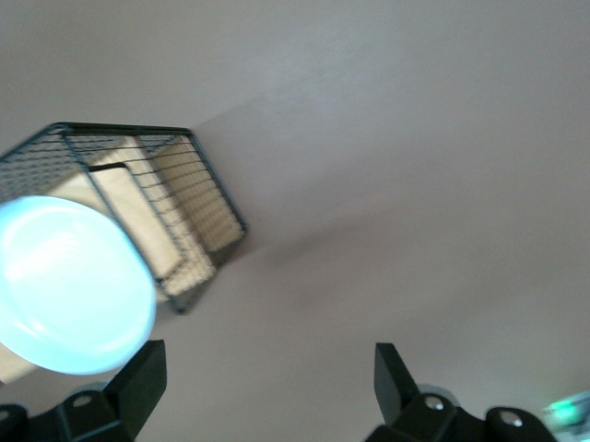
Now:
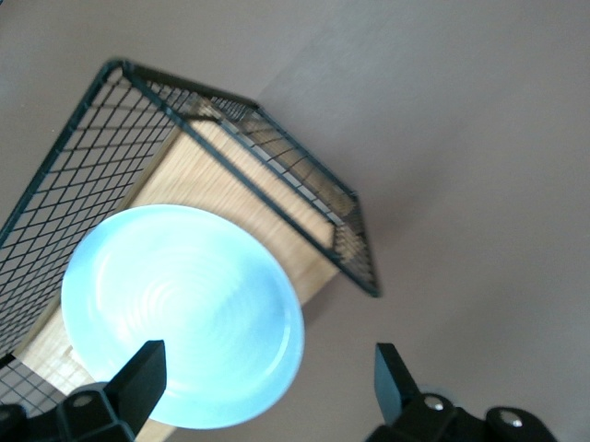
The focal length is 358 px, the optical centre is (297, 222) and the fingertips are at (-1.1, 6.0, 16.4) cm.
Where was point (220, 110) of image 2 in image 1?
[142, 146]
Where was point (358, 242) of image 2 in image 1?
[204, 271]
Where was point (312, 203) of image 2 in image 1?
[175, 239]
